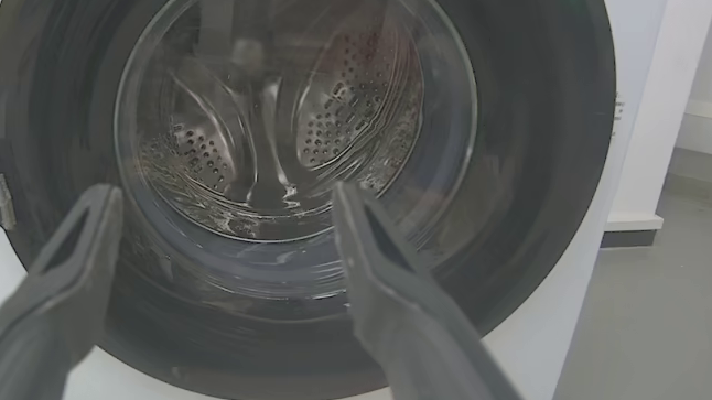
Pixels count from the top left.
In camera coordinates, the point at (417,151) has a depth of 21.0 in.
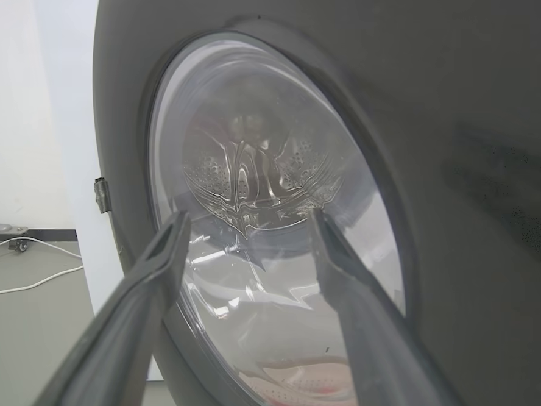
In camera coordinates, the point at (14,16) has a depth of 29.6 in.
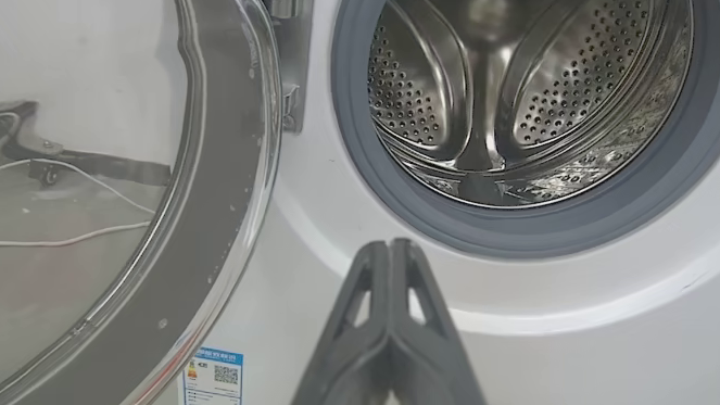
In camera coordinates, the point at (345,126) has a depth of 18.4 in.
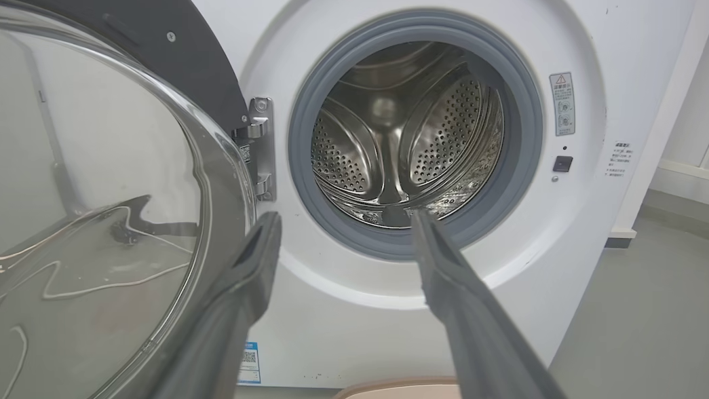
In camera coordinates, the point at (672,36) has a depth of 14.8 in.
